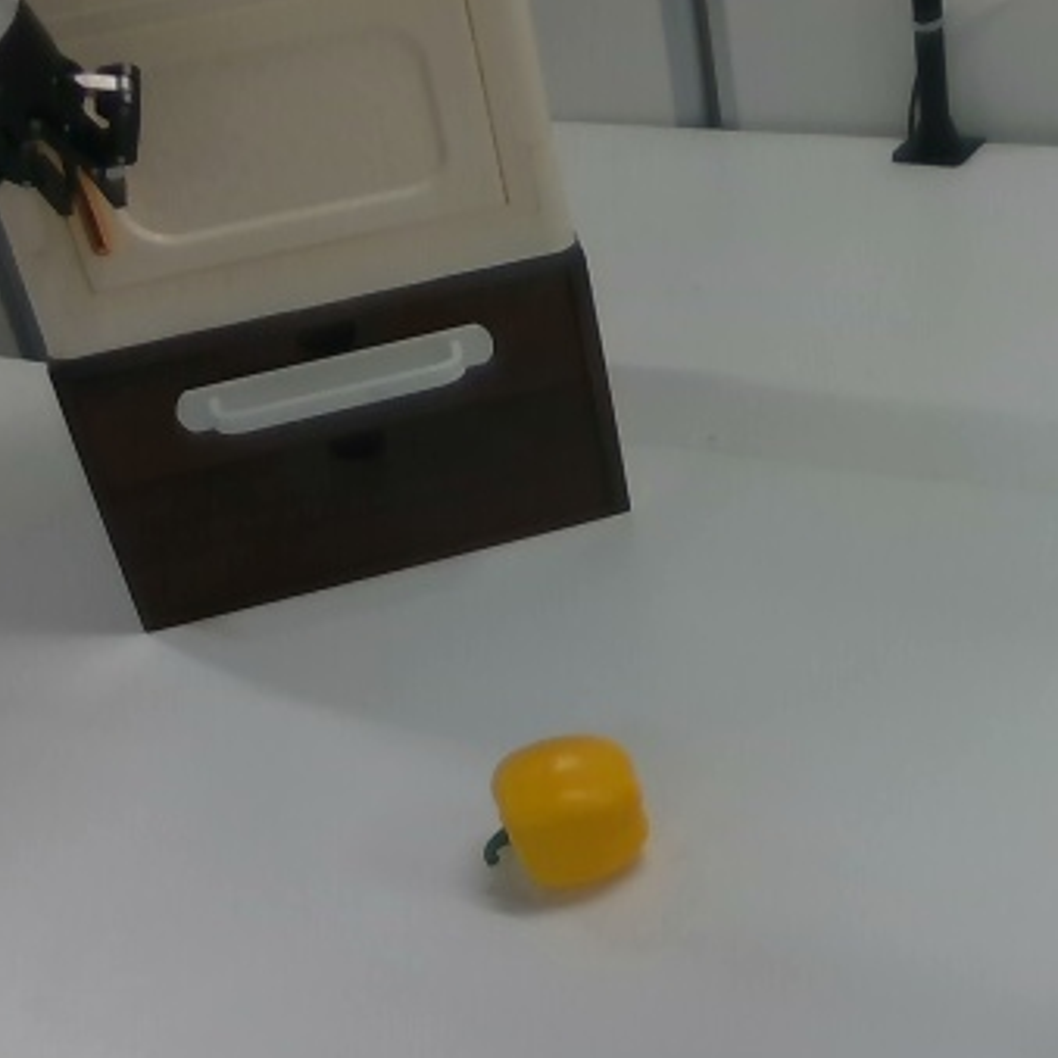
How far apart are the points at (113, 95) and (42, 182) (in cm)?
9.2
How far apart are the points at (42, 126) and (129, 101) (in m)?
0.049
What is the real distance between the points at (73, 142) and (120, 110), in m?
0.037
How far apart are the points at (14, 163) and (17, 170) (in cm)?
1.4
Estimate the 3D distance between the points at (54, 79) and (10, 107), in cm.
3.0
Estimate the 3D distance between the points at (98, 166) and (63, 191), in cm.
5.6
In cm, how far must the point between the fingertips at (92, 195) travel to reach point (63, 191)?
1.6
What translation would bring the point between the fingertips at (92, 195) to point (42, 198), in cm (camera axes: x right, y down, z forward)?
-2.4, 0.5, -1.6
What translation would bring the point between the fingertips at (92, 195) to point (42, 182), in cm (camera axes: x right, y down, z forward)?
-1.7, -0.1, -3.5
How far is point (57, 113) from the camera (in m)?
1.037
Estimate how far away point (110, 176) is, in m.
1.105
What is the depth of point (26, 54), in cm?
98.1
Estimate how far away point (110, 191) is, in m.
1.113
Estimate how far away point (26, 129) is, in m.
1.047
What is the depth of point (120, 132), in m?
1.059
